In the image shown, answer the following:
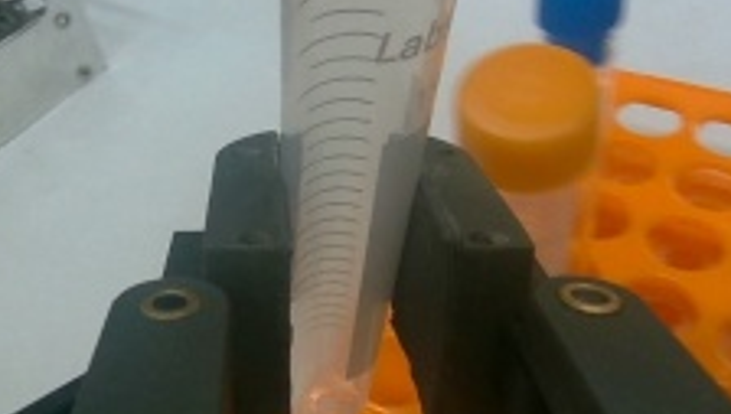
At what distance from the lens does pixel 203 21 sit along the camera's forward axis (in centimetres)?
38.4

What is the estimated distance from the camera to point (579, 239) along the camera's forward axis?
190mm

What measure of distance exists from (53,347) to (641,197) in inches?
7.66

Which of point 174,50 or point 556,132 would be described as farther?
point 174,50

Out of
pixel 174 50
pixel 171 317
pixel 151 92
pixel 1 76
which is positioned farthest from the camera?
pixel 174 50

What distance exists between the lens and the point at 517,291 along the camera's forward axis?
0.080 meters

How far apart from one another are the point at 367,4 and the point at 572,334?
0.038 meters

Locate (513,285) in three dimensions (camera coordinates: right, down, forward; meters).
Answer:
(0.016, 0.009, 0.080)

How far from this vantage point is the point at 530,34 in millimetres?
342

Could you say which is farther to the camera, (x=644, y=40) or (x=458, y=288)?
(x=644, y=40)

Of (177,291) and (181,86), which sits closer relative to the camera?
(177,291)

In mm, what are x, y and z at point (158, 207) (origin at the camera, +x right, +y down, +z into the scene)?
(-85, 0, 284)

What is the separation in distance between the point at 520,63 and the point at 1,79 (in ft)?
0.933

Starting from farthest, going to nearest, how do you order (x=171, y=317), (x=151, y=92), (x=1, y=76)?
(x=151, y=92), (x=1, y=76), (x=171, y=317)

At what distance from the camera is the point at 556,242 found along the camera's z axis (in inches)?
4.25

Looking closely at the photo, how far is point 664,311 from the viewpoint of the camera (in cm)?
17.8

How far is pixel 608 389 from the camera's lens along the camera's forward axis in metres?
0.064

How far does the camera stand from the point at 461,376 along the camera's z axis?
0.270 ft

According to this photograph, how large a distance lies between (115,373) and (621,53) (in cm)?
30.4

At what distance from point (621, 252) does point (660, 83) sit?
73mm

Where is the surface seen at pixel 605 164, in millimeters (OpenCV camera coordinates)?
(67, -12, 209)

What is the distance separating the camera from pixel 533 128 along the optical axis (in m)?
0.100

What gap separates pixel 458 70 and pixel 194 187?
0.131m
